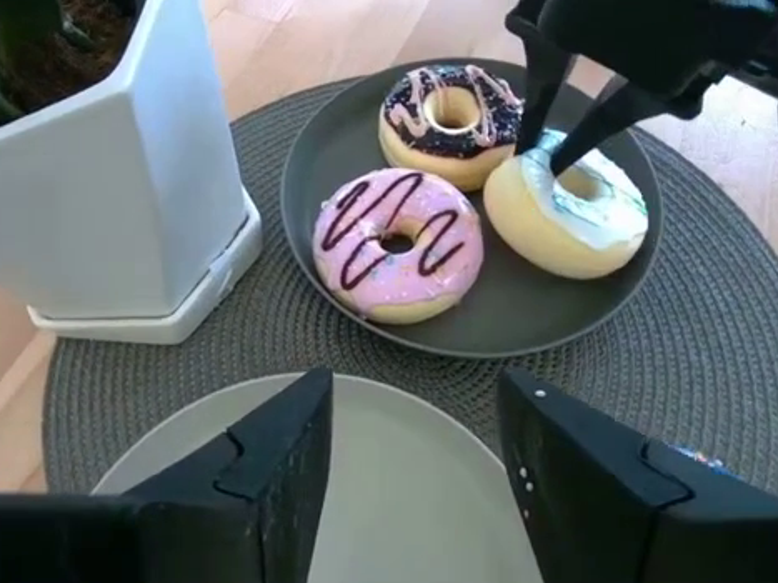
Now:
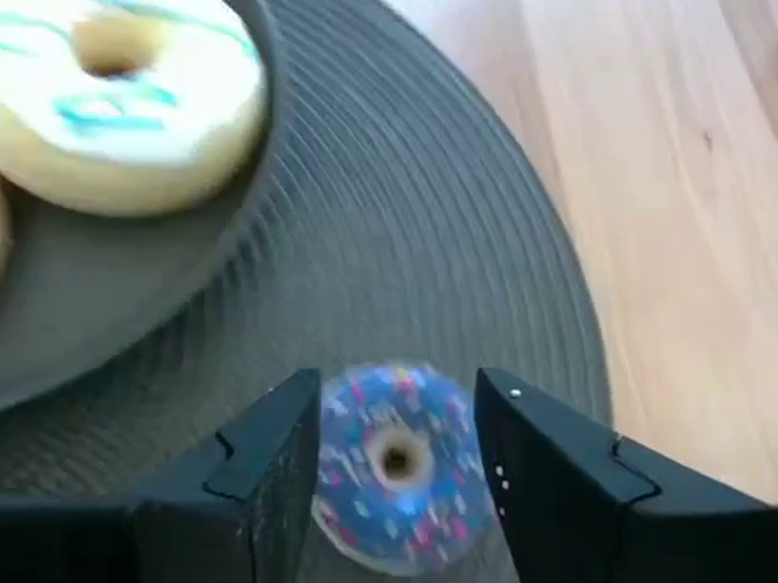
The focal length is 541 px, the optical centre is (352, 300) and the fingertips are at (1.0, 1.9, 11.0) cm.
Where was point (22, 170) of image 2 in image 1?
[514, 232]
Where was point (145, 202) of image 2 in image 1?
[568, 265]
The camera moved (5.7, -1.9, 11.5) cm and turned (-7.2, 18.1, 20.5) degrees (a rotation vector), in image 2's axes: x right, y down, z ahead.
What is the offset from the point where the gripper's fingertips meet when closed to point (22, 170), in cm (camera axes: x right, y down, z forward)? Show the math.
In image 1: (514, 232)
Lens distortion: small
With the camera's turn undone = (514, 232) rotated by (7.2, -18.1, -20.5) degrees = (298, 144)
Shift in x = 298 - 22 = 276 px
Pixels from centre = 298 - 352 = -54 px
Depth = (focal length × move right - pixels from centre × move ahead) / shift = (541 × 5.7 - (-54) × 11.5) / 276 = (3083.7 - (-621)) / 276 = 3704.7 / 276 = 13.4 cm
Right of the camera = (x - centre x) × depth / focal length = (22 - 352) × 13.4 / 541 = -8.2 cm
Down from the camera = (y - centre y) × depth / focal length = (170 - 300) × 13.4 / 541 = -3.2 cm
Offset = (right, down, depth) - fingertips = (-8.2, -3.2, 13.4) - (1.0, 1.9, 11.0) = (-9.2, -5.1, 2.4) cm
Would closing now pinch that exact spot? no
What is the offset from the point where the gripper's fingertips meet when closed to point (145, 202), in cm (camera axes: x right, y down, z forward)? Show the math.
In image 1: (568, 265)
Lens distortion: small
With the camera's turn undone = (568, 265) rotated by (7.2, -18.1, -20.5) degrees = (356, 160)
Shift in x = 356 - 145 = 211 px
Pixels from centre = 356 - 352 = 4 px
Depth = (focal length × move right - pixels from centre × move ahead) / shift = (541 × 5.7 - 4 × 11.5) / 211 = (3083.7 - 46) / 211 = 3037.7 / 211 = 14.4 cm
Right of the camera = (x - centre x) × depth / focal length = (145 - 352) × 14.4 / 541 = -5.5 cm
Down from the camera = (y - centre y) × depth / focal length = (202 - 300) × 14.4 / 541 = -2.6 cm
Offset = (right, down, depth) - fingertips = (-5.5, -2.6, 14.4) - (1.0, 1.9, 11.0) = (-6.5, -4.5, 3.4) cm
Would closing now pinch that exact spot? no
